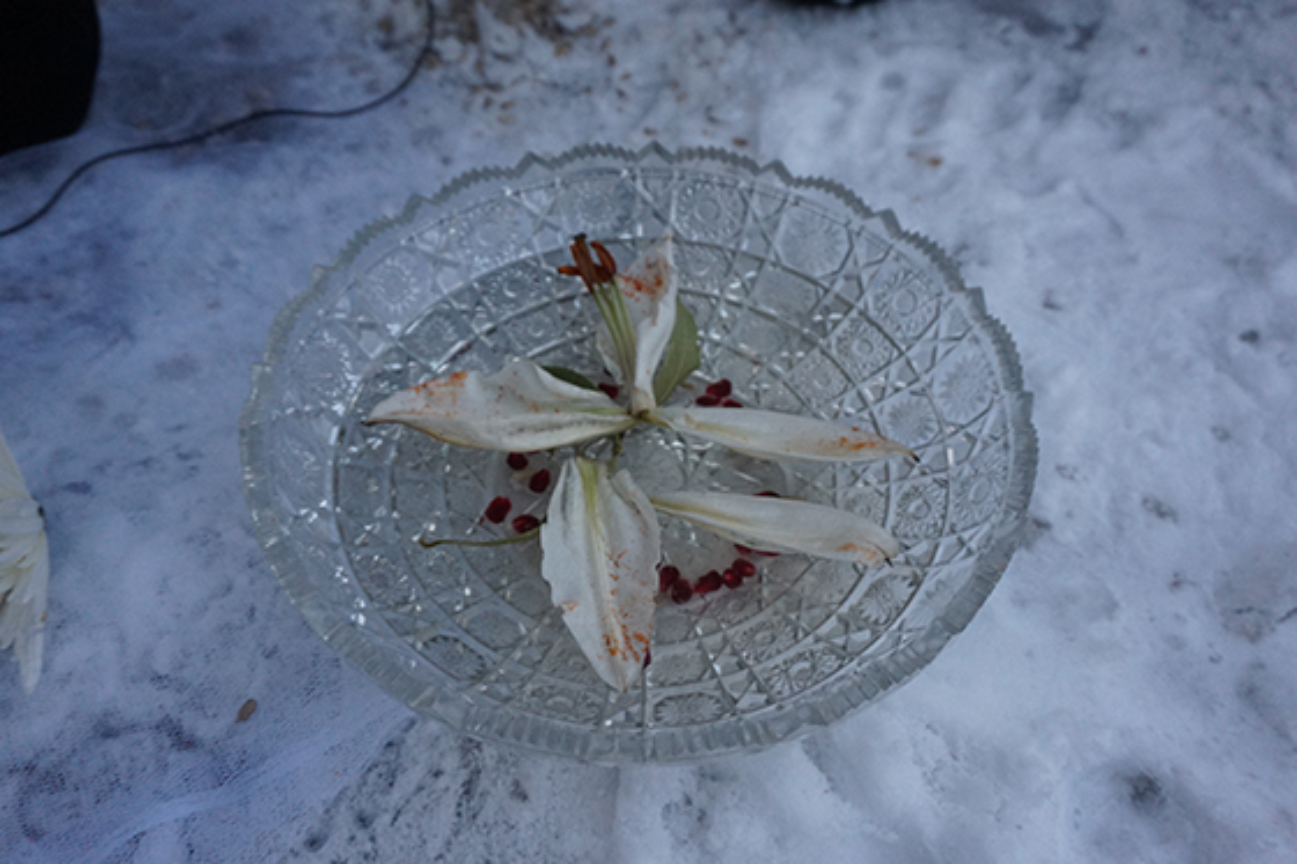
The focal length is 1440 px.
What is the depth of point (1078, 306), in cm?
72.0
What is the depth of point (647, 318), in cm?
55.3
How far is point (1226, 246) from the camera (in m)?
0.74
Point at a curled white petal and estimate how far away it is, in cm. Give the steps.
Location: (503, 411)
Edges: (376, 406), (633, 420)
Size in the image = sqrt((633 - 376)^2 + (420 - 406)^2) = 257 px
Physical size: about 9.4 cm
Depth = focal length * physical size / size in the image = 1440 * 9.4 / 257 = 52.7 cm
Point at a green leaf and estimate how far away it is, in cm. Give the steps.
Location: (677, 355)
Edges: (661, 404), (686, 306)
Size in the image = sqrt((686 - 661)^2 + (404 - 306)^2) = 101 px
Physical size: about 4.1 cm
Depth = focal length * physical size / size in the image = 1440 * 4.1 / 101 = 58.5 cm
